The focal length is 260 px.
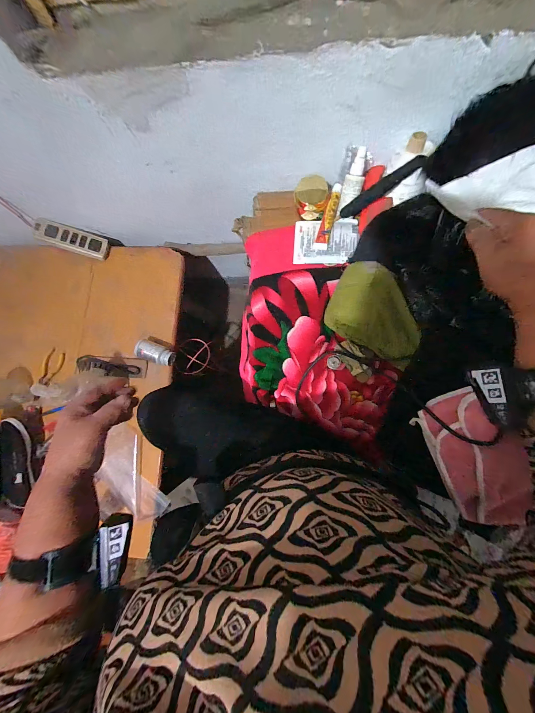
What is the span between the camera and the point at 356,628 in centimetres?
14.4

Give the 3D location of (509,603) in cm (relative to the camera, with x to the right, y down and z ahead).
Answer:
(13.2, 13.5, 14.1)

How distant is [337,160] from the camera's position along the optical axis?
49.5 centimetres

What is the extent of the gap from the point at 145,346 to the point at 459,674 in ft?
2.261

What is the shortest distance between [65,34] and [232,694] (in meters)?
0.713

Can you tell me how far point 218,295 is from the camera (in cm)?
105.7

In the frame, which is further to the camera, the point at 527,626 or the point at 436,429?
the point at 436,429

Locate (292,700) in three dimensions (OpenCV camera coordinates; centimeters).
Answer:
(1.3, 18.0, 13.5)

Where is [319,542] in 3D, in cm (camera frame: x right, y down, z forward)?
(4.2, 15.1, 20.9)

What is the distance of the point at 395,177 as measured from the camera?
441 millimetres

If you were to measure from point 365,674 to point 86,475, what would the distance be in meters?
0.346

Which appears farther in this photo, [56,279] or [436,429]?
[56,279]

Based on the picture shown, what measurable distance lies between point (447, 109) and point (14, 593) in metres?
0.825

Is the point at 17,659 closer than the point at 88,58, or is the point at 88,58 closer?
the point at 17,659

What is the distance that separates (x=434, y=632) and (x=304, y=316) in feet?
1.346

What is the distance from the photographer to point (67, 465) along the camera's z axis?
0.305m

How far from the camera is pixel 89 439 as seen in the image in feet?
1.074

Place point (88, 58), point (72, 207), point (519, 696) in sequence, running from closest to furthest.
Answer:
point (519, 696), point (88, 58), point (72, 207)

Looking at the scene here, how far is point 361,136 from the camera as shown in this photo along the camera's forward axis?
0.452m

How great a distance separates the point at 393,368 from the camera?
1.469ft

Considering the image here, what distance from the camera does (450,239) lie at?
361 mm

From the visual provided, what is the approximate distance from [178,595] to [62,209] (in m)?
0.950

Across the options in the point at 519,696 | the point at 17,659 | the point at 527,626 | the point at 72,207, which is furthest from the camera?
the point at 72,207
